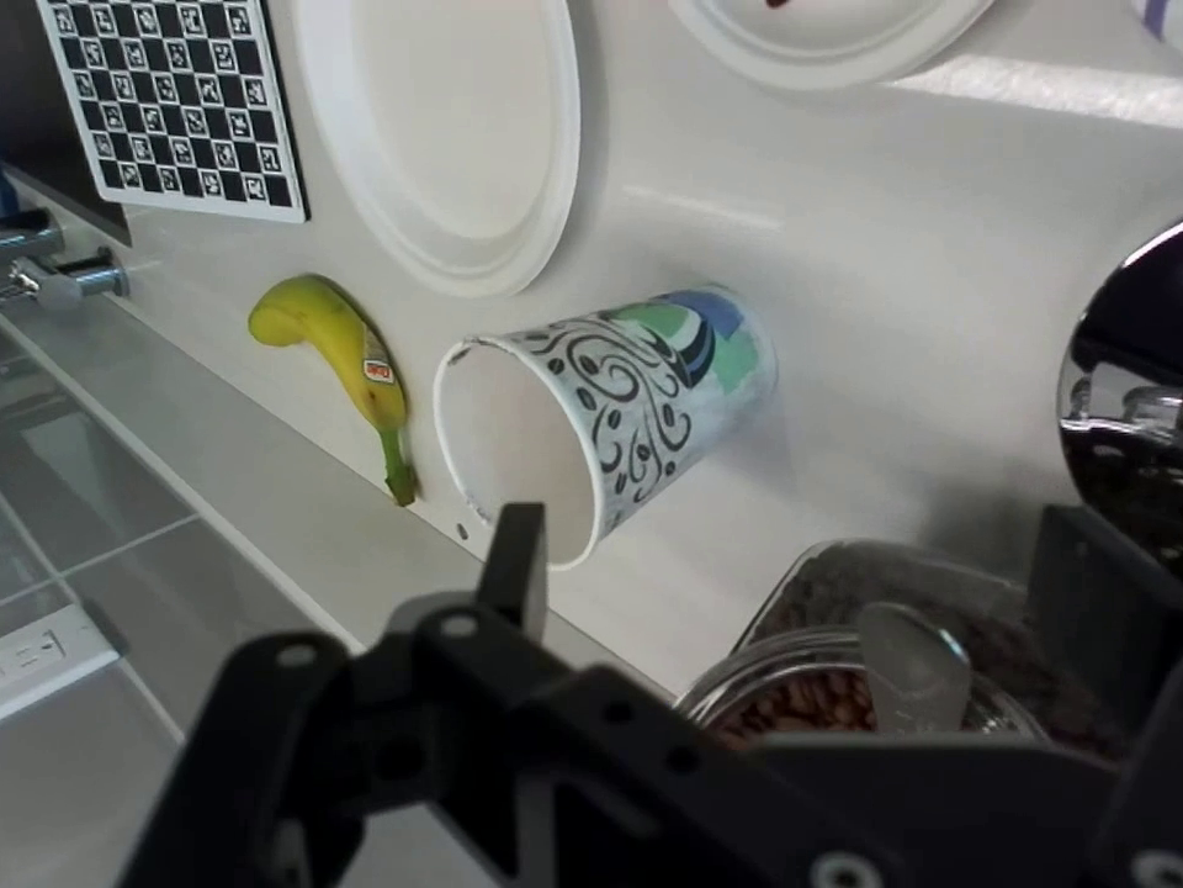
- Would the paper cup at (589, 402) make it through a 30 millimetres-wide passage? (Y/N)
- N
